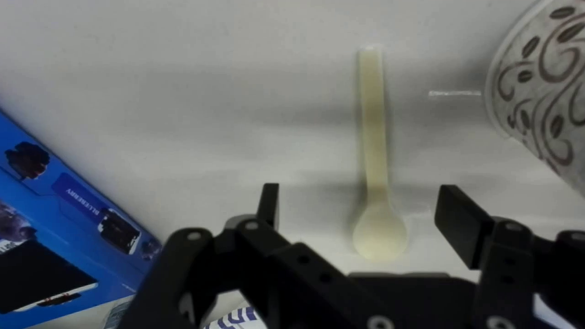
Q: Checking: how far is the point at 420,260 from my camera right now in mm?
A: ~252 millimetres
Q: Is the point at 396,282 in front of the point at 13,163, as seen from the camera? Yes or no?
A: yes
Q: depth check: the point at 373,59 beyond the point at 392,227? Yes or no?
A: no
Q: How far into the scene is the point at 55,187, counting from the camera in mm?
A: ~193 millimetres
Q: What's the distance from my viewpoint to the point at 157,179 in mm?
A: ~211 millimetres
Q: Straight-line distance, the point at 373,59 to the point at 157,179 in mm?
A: ~147 millimetres
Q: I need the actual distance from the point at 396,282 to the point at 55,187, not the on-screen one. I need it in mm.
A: ~195 millimetres
